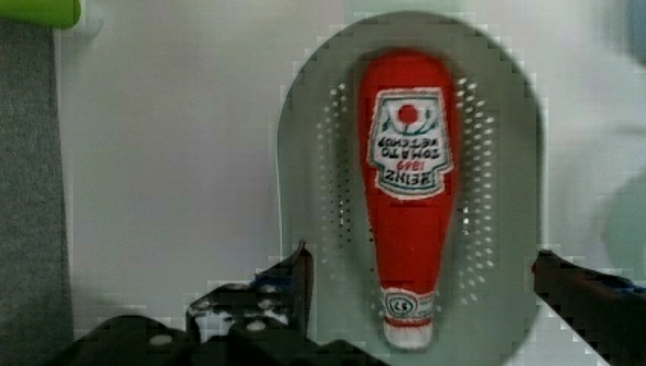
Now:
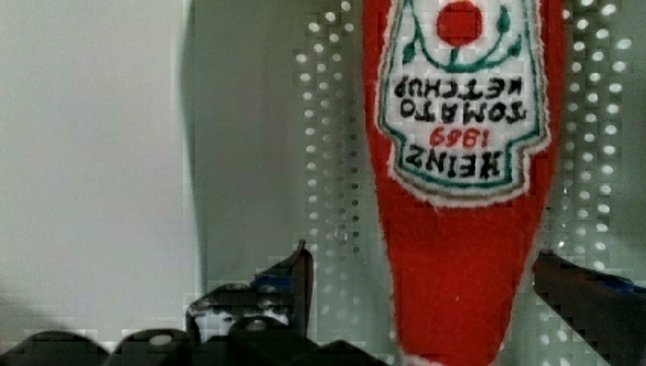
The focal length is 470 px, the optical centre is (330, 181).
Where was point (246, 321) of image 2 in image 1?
on the gripper
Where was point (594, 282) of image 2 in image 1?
on the gripper
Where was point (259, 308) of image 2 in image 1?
on the gripper
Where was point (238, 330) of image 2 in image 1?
on the gripper
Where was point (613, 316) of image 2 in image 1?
on the gripper
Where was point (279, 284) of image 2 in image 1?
on the gripper
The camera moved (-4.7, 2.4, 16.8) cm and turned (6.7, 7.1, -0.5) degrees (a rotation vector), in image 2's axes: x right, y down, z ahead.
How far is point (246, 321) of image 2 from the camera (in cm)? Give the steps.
Same point in image 1: it moves with the camera, so can't triangulate
Depth by eye ≈ 10.3 cm
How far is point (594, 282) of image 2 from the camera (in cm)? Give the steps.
Same point in image 1: it moves with the camera, so can't triangulate
Depth by eye ≈ 13.6 cm
